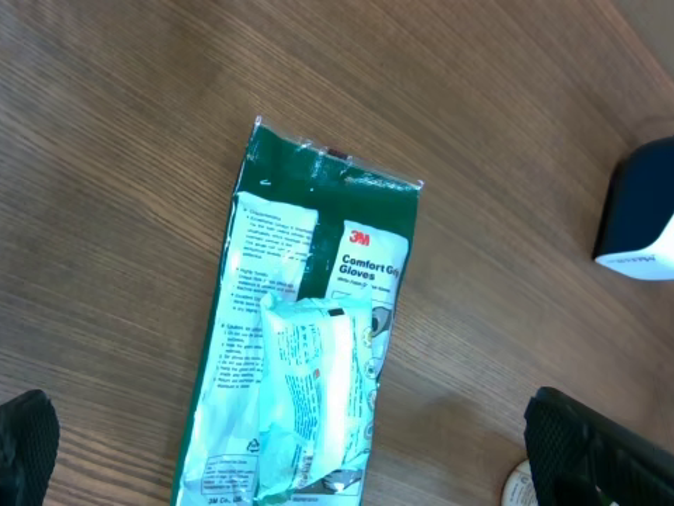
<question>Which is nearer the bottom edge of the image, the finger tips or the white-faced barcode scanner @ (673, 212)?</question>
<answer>the finger tips</answer>
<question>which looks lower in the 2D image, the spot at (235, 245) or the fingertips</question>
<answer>the fingertips</answer>
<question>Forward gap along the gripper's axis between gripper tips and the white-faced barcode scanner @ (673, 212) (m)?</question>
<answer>0.264</answer>
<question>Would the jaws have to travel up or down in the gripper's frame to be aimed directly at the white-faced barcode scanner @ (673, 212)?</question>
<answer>down</answer>
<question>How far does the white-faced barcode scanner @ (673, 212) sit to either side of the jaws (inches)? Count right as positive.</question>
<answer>11.8</answer>
